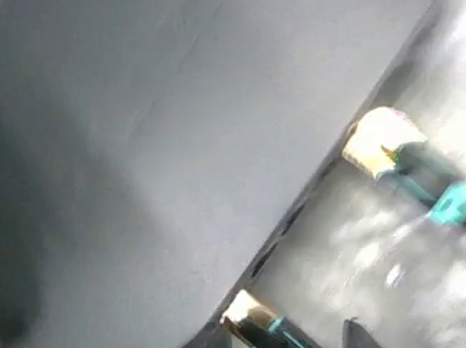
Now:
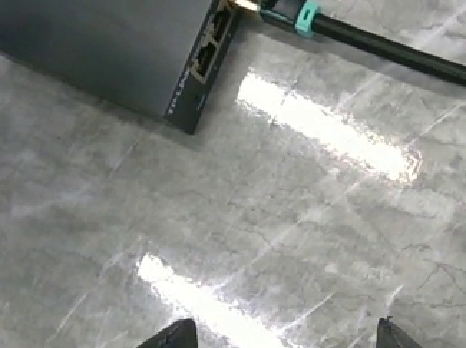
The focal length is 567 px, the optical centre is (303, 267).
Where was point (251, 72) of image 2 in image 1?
hidden
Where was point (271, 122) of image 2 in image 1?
out of view
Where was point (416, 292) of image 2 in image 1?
out of view
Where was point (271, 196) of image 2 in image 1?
out of view
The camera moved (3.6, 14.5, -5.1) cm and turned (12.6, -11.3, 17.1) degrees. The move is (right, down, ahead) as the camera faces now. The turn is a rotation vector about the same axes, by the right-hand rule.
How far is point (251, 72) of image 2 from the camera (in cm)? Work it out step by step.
In image 1: hidden, so can't triangulate
Depth ~ 22.6 cm
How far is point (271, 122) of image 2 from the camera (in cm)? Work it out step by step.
In image 1: out of view, so can't triangulate
Depth ~ 22.4 cm
